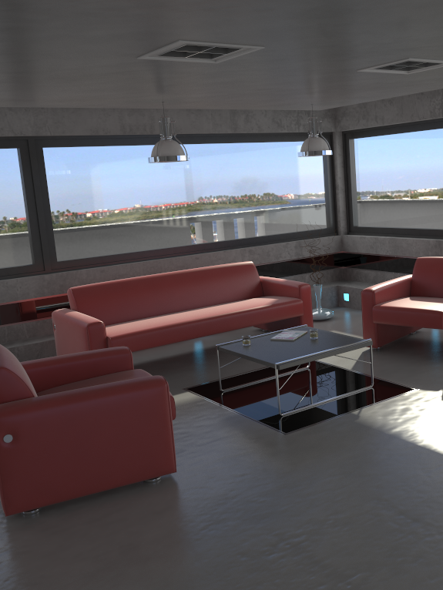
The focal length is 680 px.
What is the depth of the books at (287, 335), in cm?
630.1
